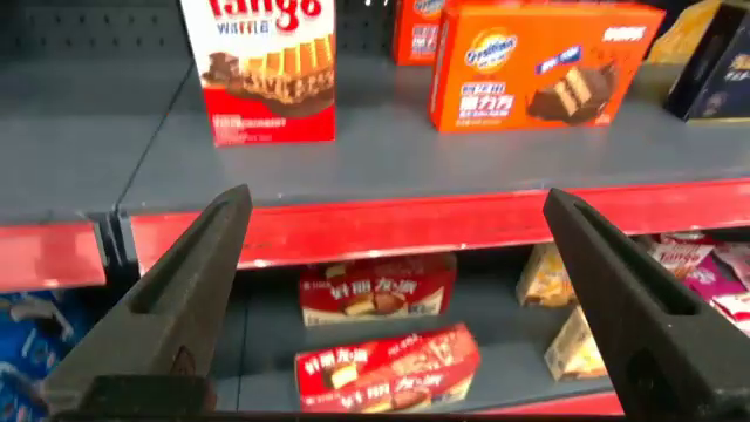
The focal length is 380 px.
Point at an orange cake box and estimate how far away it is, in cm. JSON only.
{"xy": [537, 62], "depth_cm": 30.8}
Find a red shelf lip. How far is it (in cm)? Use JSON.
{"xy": [50, 259], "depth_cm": 24.0}
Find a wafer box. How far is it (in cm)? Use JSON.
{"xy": [261, 40], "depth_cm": 26.1}
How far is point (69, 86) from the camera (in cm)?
40.3
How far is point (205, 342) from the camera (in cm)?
8.9
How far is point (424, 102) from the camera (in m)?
0.385
